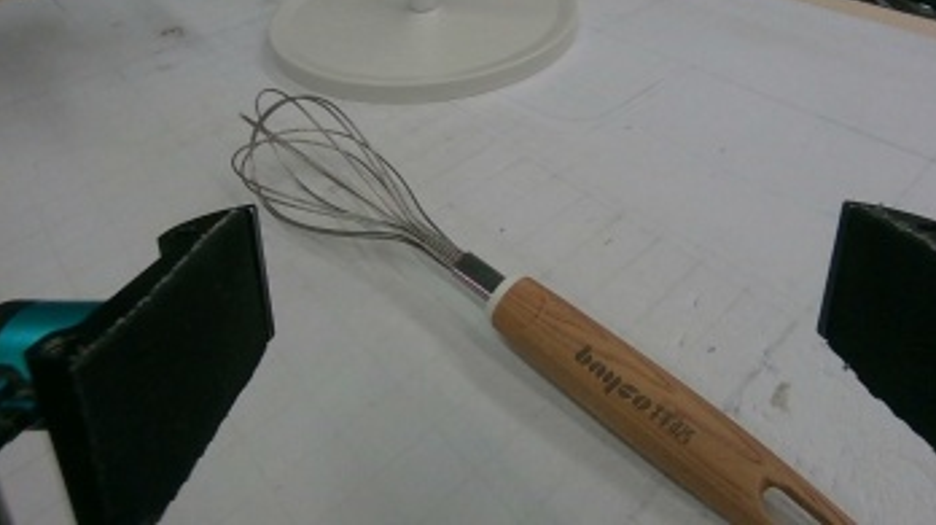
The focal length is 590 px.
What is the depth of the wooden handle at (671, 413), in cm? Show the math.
Physical span ≈ 2.2 cm
Edges: (642, 453), (689, 391)
Apparent span = sqrt((689 - 642)^2 + (453 - 391)^2) = 78 px
Distance from the camera = focal length * physical span / apparent span = 590 * 2.2 / 78 = 16.6 cm
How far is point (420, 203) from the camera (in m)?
0.26
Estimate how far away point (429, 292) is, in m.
0.23
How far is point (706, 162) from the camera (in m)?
0.28
